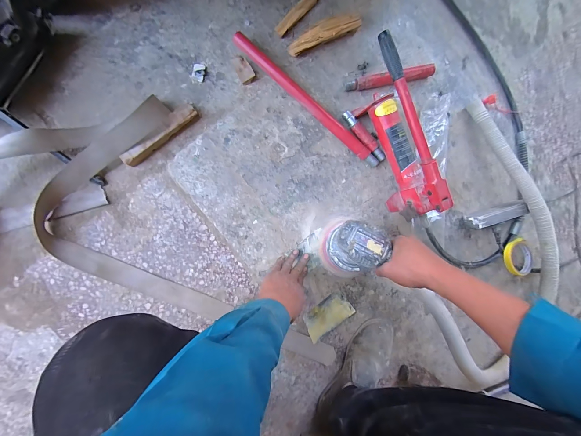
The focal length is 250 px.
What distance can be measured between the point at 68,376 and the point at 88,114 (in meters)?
0.562

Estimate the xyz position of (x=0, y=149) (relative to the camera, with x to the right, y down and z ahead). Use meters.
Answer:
(-0.548, -0.129, 0.464)

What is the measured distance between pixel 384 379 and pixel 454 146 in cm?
64.3

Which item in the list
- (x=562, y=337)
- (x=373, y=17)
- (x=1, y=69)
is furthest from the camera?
(x=373, y=17)

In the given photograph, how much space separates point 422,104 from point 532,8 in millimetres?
475

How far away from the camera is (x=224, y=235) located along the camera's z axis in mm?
588

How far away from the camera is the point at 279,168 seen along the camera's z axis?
60.4cm

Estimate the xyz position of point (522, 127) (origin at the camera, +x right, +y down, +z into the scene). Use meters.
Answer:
(0.654, -0.256, 0.691)

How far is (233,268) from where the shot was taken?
58.9 centimetres

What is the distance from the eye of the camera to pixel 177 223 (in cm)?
57.4

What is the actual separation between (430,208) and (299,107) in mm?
397

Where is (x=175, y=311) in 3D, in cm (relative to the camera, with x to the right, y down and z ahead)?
(-26.6, 21.7, 56.9)

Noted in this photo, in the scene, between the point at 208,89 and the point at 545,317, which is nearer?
the point at 545,317

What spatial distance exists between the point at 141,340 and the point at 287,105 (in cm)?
55.9

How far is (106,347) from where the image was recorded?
0.243m

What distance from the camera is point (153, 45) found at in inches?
22.86

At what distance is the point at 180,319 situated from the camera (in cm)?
57.0

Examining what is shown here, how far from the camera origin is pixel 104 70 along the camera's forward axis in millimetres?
558

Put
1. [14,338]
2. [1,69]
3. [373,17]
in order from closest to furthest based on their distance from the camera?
[1,69], [14,338], [373,17]

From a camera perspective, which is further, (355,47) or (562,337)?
(355,47)

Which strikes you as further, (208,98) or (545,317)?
(208,98)

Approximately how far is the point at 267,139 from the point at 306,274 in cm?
34.5

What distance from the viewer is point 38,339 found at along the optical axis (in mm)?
535
